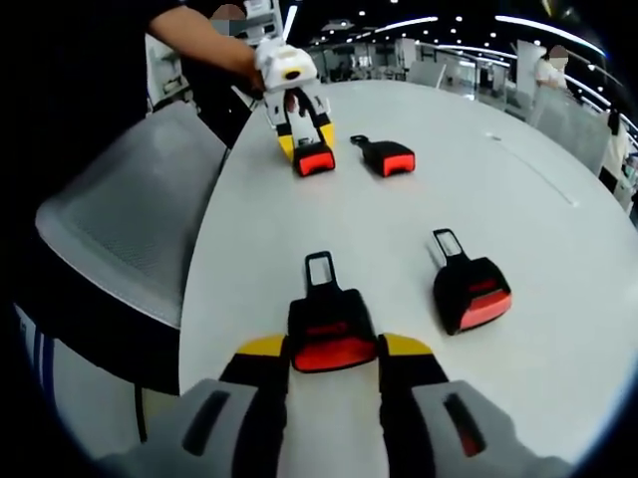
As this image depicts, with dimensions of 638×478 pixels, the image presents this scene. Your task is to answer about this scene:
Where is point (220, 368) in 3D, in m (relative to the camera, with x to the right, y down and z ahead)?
(-0.078, 0.092, 0.121)

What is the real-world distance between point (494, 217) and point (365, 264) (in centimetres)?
16.6

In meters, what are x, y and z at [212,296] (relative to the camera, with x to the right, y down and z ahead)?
(-0.102, 0.047, 0.166)

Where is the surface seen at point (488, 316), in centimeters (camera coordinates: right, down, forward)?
(10.5, 4.6, 10.0)

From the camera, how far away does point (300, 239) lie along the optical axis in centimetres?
19.7

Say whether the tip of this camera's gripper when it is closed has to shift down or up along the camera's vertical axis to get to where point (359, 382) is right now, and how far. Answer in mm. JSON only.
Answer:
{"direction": "down", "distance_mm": 24}

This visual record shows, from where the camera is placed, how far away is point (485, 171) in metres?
0.243

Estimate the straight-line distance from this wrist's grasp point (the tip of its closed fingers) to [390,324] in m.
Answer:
0.041

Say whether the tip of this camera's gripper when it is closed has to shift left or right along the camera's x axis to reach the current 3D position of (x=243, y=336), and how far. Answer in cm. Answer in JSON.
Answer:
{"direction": "left", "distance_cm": 6.6}

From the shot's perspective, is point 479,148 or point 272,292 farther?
point 479,148

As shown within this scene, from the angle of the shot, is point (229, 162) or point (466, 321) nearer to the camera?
point (466, 321)

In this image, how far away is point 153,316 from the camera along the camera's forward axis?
0.446ft

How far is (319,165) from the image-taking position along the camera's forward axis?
0.861 ft

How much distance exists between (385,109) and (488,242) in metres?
0.522

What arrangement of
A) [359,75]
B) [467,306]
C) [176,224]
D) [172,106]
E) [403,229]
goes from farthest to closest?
[359,75] > [172,106] > [176,224] > [403,229] > [467,306]

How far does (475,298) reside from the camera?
10.1 centimetres

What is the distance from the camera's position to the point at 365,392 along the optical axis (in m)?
0.104

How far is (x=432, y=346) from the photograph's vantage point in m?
0.116

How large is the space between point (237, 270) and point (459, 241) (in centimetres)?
20.7

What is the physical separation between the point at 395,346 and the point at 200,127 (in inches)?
20.49

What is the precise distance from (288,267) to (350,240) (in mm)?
59

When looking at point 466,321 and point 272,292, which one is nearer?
point 466,321

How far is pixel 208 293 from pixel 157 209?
146mm

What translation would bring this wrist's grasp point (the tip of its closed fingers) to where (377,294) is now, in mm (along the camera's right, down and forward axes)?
(34, -25, 24)

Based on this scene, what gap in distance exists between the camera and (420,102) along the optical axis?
58.7 cm

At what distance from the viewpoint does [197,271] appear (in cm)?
18.8

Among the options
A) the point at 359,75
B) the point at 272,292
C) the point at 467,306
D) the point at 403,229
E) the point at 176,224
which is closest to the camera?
the point at 467,306
